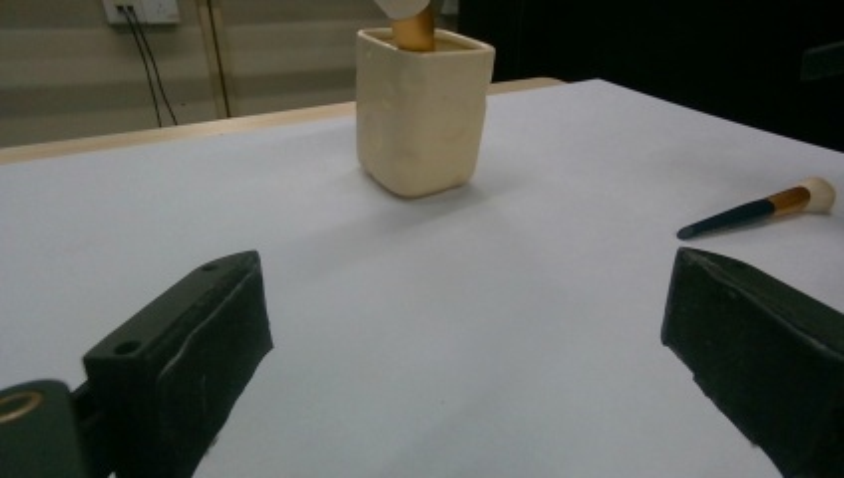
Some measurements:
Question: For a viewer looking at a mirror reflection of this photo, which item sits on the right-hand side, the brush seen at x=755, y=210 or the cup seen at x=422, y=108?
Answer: The cup.

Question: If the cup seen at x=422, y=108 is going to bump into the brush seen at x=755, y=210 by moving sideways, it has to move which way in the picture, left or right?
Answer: Right.

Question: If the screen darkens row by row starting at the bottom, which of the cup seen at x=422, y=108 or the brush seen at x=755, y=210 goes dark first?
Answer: The brush.

